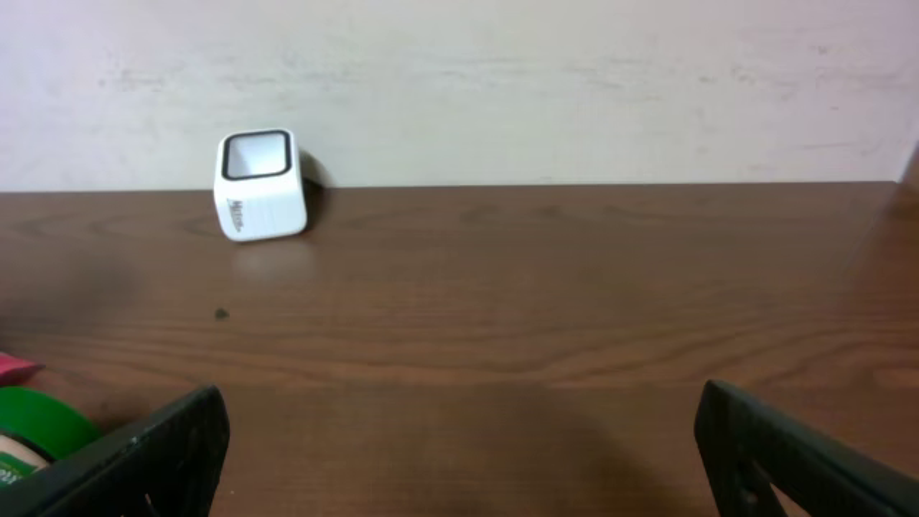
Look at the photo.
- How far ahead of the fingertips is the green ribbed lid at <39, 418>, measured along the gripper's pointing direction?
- The green ribbed lid at <39, 418> is 103 mm ahead.
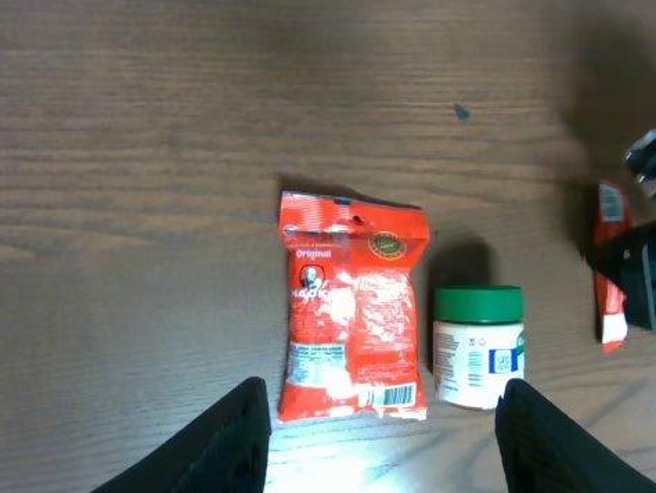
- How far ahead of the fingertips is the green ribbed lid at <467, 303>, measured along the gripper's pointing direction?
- The green ribbed lid at <467, 303> is 196 mm ahead.
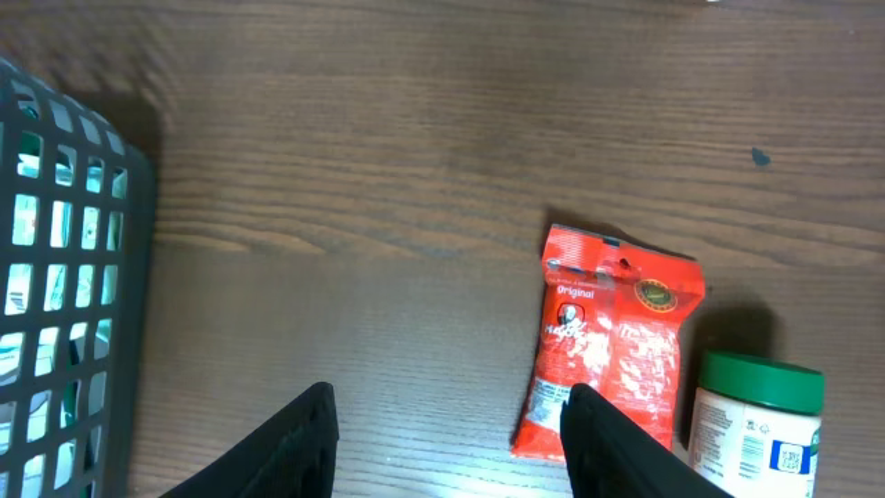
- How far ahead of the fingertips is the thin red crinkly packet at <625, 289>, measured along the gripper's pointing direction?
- The thin red crinkly packet at <625, 289> is 190 mm ahead.
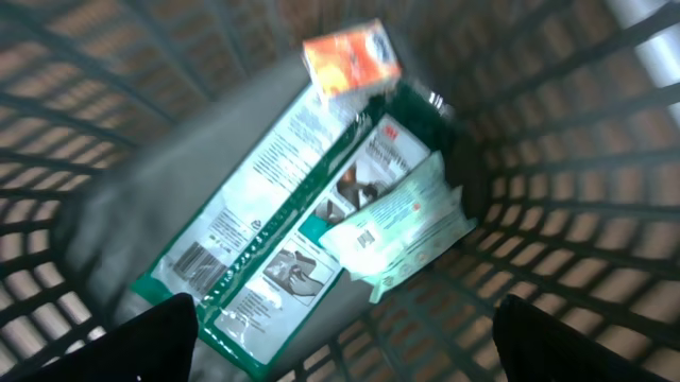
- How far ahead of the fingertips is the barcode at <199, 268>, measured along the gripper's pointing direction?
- The barcode at <199, 268> is 159 mm ahead.
